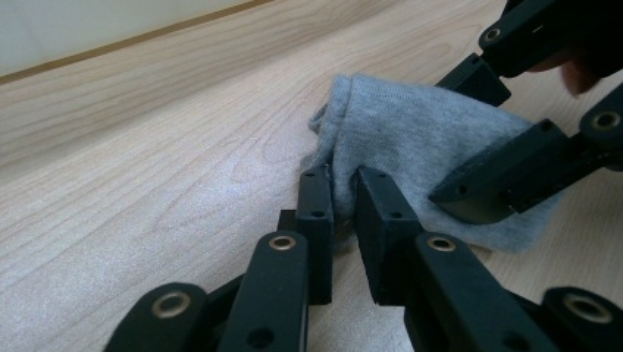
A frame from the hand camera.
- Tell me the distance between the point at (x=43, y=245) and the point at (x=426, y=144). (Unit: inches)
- Close to 4.7 in.
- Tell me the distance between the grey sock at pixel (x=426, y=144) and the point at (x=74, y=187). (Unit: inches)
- Close to 4.6 in.
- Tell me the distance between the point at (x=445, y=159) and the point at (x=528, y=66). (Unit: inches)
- Close to 2.2 in.
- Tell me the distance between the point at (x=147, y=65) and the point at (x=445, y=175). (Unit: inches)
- Close to 5.2 in.
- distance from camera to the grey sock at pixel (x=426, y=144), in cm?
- The depth is 10.1 cm.
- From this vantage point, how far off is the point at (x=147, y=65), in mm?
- 140 mm.
